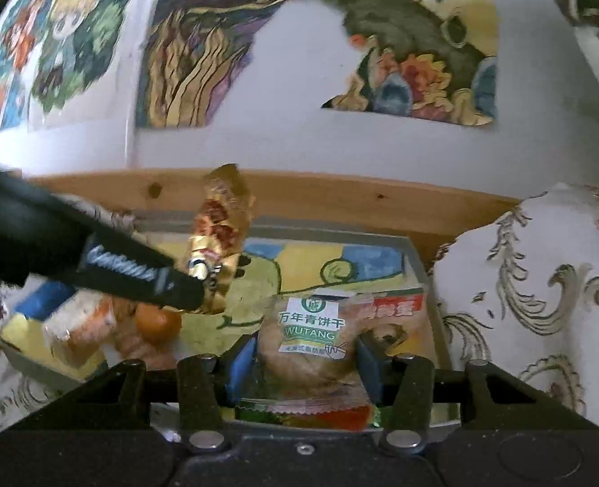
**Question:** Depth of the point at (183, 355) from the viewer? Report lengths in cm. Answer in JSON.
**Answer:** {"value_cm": 22.8}

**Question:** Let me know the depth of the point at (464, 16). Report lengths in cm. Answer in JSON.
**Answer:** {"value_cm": 35.4}

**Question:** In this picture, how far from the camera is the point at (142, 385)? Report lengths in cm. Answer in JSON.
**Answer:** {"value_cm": 7.5}

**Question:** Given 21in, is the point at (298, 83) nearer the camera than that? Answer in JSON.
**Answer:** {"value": true}

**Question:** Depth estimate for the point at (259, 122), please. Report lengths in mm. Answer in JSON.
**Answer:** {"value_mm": 439}

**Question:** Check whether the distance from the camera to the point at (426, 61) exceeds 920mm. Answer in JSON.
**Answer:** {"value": false}

